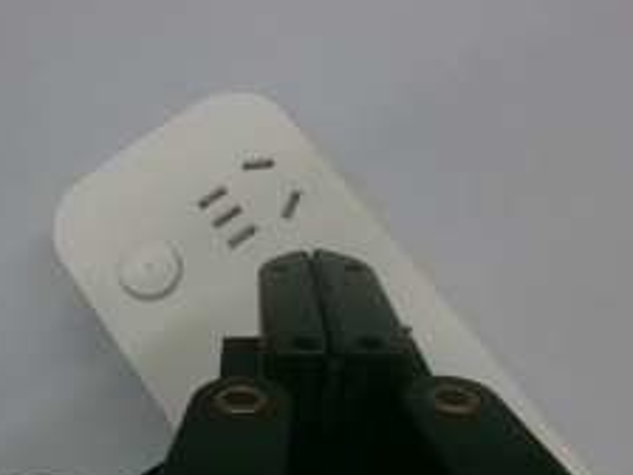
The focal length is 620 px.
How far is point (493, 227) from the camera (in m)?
0.18
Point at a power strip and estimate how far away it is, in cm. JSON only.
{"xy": [221, 196], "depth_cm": 15.1}
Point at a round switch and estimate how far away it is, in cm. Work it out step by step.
Location: (151, 267)
Edge pixels: (120, 270), (179, 270)
Size in pixels = 179 − 120 = 59 px
Real size ≈ 1.4 cm
Distance = focal length × real size ÷ size in pixels = 620 × 1.4 ÷ 59 = 14.7 cm
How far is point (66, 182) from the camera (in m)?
0.19
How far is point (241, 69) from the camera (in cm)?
19.8
